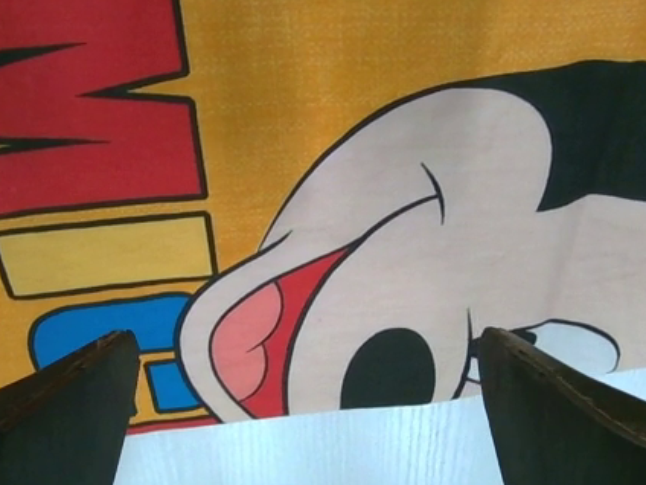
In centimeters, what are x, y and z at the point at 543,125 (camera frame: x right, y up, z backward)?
(7.5, 4.0, -20.7)

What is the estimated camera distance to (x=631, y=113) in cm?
21.1

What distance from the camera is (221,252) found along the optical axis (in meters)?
0.213

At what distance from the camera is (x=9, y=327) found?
21.2 cm

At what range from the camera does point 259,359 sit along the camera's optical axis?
24.0cm

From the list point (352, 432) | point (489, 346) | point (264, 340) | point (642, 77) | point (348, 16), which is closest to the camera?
point (489, 346)

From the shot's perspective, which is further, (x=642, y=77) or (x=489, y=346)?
(x=642, y=77)

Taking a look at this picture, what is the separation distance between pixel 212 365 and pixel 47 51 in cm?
12.9

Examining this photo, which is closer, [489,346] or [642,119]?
[489,346]

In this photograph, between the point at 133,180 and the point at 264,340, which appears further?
the point at 264,340

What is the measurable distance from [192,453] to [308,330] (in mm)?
83

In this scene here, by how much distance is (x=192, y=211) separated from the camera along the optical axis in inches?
8.01

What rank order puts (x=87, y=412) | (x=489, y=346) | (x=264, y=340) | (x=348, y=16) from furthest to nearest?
(x=264, y=340), (x=348, y=16), (x=489, y=346), (x=87, y=412)

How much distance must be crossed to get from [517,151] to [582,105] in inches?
1.01

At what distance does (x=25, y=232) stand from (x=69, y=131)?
40mm

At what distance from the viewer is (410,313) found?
0.240 meters

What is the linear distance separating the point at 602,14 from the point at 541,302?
112mm

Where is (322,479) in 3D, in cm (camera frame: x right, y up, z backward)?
(0.0, -11.5, -28.5)

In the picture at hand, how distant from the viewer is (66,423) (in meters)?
0.104

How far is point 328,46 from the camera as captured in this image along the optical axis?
18.4 centimetres

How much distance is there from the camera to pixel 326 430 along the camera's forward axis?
10.54 inches

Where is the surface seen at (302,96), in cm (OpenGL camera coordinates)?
(-0.7, 4.6, -19.2)

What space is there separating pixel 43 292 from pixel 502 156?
0.169 m
